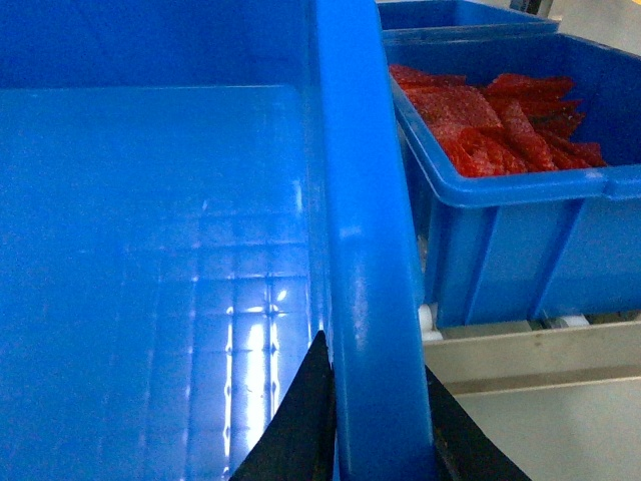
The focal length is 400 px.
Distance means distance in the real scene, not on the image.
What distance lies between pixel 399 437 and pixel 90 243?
0.24 metres

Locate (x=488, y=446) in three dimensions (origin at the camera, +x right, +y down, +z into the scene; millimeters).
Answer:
(26, 32, 65)

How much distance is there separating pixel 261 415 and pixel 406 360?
0.17 meters

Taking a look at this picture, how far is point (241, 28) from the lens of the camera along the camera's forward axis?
0.898 ft

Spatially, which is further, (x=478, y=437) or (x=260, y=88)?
(x=260, y=88)

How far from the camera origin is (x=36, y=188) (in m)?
0.26

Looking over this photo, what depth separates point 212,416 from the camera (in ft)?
0.68

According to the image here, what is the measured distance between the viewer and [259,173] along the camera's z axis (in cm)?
26.3

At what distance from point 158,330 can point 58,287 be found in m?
0.07

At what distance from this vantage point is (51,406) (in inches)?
8.13

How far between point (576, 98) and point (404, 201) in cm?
73.7

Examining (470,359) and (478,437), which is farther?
(470,359)

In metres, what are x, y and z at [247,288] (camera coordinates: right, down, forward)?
(-0.046, 0.023, 0.235)

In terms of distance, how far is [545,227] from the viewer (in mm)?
314

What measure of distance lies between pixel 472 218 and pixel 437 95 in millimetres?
399

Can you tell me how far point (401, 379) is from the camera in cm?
7.0

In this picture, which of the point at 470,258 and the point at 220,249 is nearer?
the point at 220,249

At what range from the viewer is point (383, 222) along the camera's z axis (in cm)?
7.9

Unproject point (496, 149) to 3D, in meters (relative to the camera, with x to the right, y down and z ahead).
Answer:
(0.221, -0.128, 0.519)

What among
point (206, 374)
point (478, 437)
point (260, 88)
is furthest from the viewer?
point (260, 88)

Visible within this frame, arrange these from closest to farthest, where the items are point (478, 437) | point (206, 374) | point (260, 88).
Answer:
point (478, 437) → point (206, 374) → point (260, 88)

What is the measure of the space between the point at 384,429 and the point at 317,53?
8.5 centimetres

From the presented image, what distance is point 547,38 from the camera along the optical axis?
70.2 cm
